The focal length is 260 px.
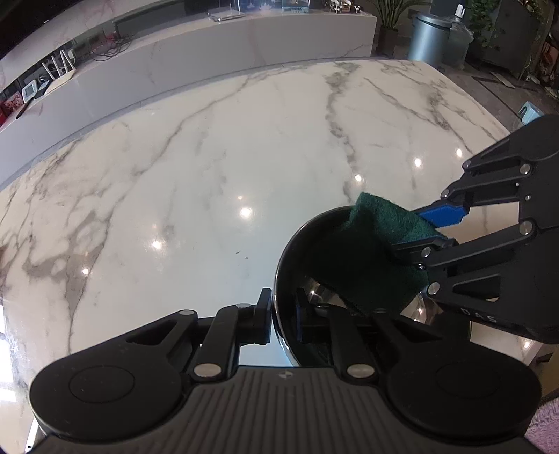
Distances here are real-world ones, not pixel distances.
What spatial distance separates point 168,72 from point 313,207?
1.306 meters

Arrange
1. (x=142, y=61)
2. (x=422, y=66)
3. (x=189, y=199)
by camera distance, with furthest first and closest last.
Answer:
(x=142, y=61) → (x=422, y=66) → (x=189, y=199)

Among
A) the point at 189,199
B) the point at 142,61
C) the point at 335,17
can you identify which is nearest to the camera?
the point at 189,199

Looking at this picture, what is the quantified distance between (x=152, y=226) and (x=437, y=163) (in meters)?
0.364

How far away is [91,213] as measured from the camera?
0.263 meters

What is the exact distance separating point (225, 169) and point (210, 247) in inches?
3.96

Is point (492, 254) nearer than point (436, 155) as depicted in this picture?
Yes

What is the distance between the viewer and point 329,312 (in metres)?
0.101

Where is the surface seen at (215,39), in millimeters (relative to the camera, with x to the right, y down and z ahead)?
(-347, -982, 1020)

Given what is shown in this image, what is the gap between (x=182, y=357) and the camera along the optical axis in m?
0.072

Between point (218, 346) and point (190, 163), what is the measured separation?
27.2cm

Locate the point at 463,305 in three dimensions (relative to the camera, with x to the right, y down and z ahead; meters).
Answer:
(0.080, 0.032, 0.093)

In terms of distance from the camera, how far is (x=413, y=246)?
155mm

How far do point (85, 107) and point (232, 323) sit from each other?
5.032ft

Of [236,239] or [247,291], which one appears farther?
[236,239]

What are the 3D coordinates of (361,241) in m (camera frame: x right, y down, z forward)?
(0.054, 0.006, 0.175)

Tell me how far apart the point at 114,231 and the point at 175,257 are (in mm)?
91

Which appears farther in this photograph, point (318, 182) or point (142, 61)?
point (142, 61)

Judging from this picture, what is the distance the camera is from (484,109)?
40.5 centimetres

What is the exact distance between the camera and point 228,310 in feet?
0.334

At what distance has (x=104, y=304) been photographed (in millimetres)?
208

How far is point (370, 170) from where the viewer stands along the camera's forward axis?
0.954 ft

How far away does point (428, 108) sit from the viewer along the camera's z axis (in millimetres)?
375
